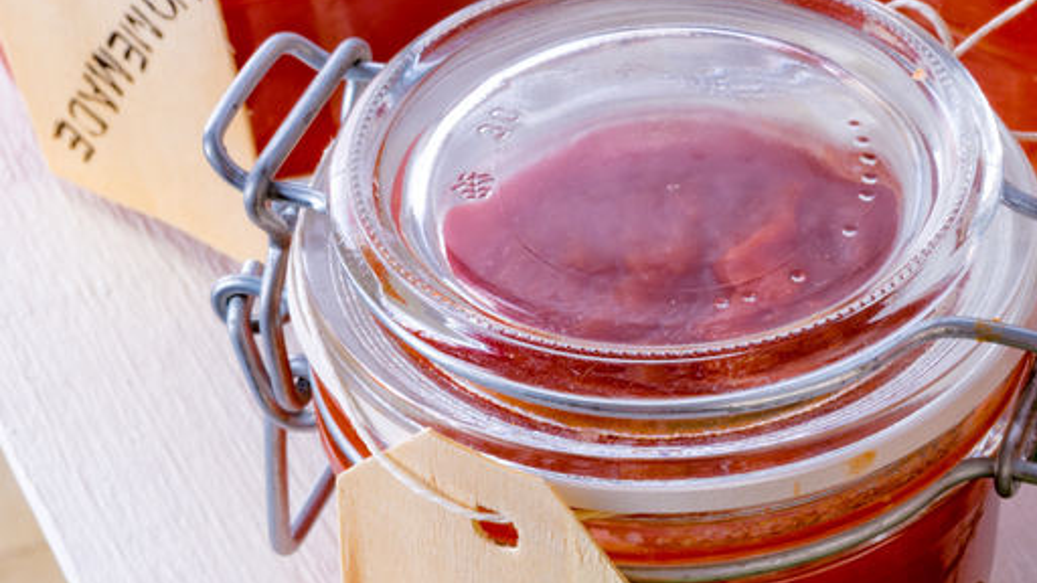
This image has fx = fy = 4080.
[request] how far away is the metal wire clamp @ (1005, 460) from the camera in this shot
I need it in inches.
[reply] 20.3 inches
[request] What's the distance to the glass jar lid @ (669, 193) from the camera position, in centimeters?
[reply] 52.6 centimeters
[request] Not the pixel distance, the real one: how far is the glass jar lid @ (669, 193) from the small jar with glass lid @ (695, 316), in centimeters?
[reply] 2.4 centimeters
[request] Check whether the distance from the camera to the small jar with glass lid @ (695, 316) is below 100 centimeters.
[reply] Yes
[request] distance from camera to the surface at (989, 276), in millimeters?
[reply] 521 millimeters
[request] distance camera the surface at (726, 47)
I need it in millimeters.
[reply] 553 millimeters
